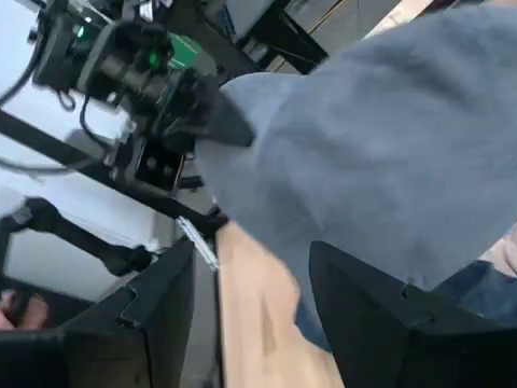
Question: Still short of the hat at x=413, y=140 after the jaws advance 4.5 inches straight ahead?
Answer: nope

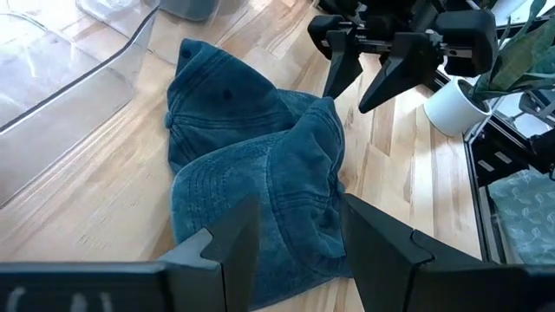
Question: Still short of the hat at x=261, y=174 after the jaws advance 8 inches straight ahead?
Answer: nope

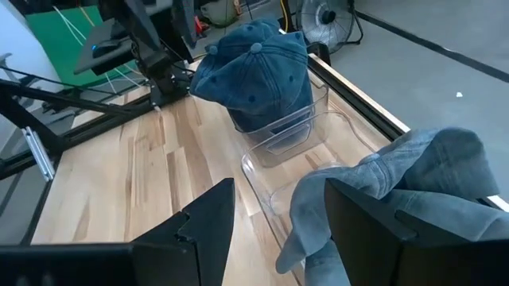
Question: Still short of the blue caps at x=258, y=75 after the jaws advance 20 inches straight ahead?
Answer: nope

